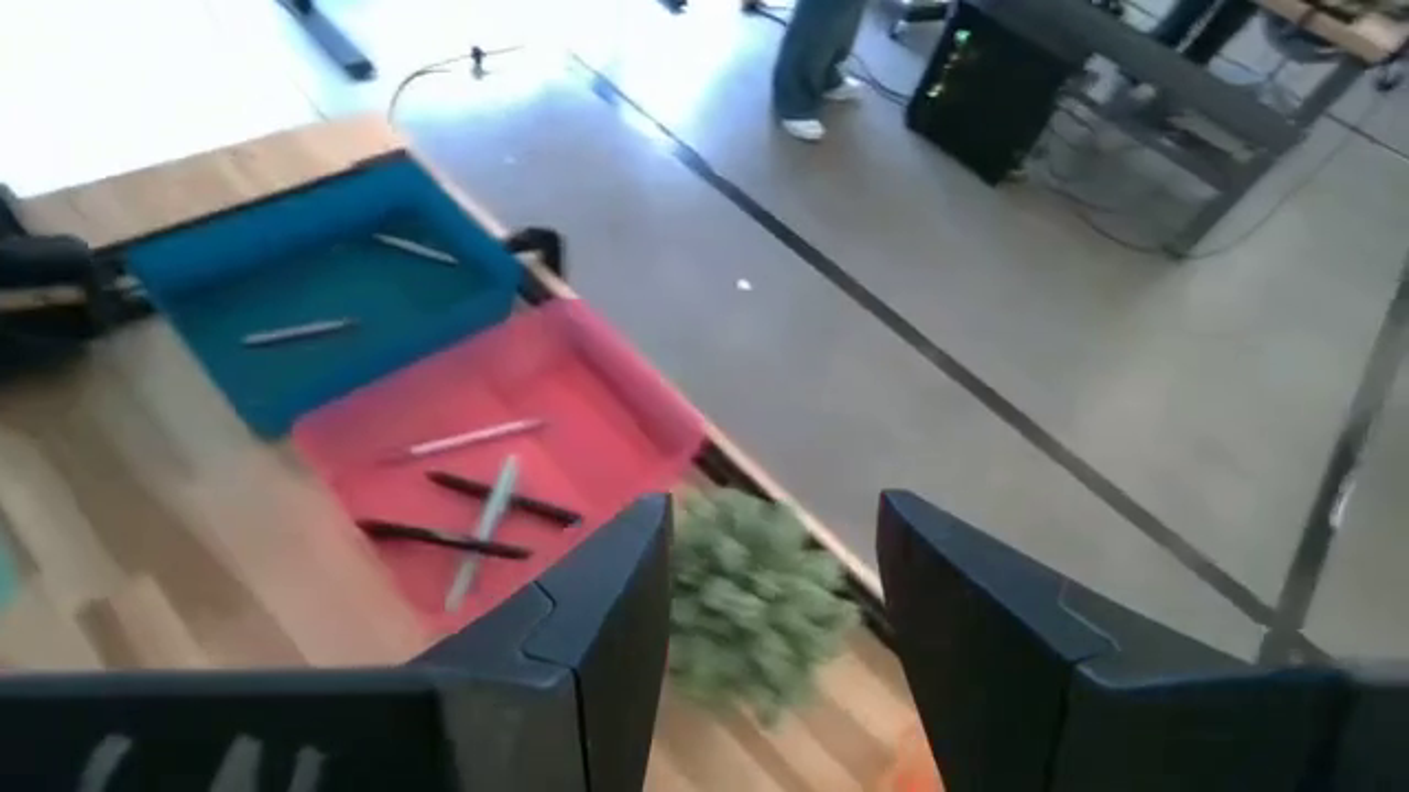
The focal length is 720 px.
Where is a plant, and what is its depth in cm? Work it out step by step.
Position in the image: (760, 612)
Edges: (760, 718), (765, 502)
Size in pixels = √((765 - 760)² + (718 - 502)²) = 216 px
Real size ≈ 13.3 cm
Depth = focal length · real size / size in pixels = 720 · 13.3 / 216 = 44.3 cm
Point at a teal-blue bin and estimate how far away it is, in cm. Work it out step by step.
Position in the image: (280, 265)
Edges: (190, 348), (462, 207)
Size in pixels = √((462 - 190)² + (348 - 207)²) = 306 px
Real size ≈ 25.9 cm
Depth = focal length · real size / size in pixels = 720 · 25.9 / 306 = 60.9 cm
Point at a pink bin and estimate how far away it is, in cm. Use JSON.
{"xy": [551, 370], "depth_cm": 66.6}
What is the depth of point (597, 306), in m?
1.899
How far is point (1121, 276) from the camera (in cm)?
259.0
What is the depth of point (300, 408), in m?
0.554
